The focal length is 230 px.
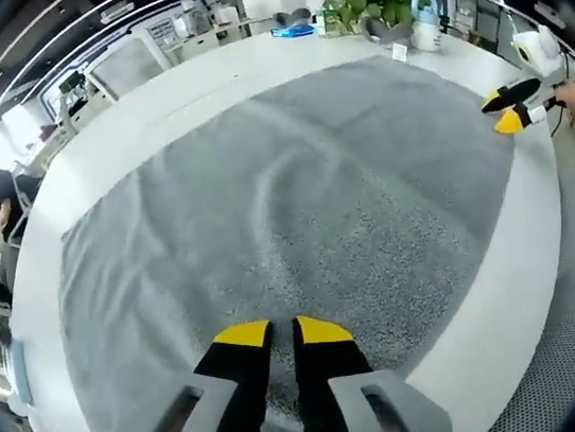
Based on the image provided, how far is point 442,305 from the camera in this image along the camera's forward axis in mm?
107

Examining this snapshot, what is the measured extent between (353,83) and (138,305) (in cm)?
38.7

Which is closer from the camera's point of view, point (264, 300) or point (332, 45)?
point (264, 300)

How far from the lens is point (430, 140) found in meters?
0.194

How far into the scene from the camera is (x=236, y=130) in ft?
0.838

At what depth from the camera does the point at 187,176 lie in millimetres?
219

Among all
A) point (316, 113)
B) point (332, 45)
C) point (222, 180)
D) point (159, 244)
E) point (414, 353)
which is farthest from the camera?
point (332, 45)

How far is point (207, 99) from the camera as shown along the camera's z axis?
1.134 ft

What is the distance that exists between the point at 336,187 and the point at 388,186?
1.69 inches

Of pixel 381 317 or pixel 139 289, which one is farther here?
pixel 139 289

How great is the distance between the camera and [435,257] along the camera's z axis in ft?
0.412

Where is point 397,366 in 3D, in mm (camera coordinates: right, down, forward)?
(61, 84, 94)

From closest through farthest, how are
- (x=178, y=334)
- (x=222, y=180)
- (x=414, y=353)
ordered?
(x=414, y=353) → (x=178, y=334) → (x=222, y=180)

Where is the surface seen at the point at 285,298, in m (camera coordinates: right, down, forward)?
(-0.001, 0.051, 0.131)

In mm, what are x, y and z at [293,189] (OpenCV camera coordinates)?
(5, -21, 181)

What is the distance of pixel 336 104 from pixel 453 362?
0.290 m

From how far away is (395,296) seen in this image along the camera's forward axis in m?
0.118

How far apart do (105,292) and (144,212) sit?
0.093 metres

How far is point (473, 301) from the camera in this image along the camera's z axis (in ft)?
0.334

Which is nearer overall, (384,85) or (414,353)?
(414,353)

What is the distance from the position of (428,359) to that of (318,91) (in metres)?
0.330

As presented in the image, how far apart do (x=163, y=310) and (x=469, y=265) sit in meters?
0.221

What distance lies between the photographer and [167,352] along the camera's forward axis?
0.386 ft
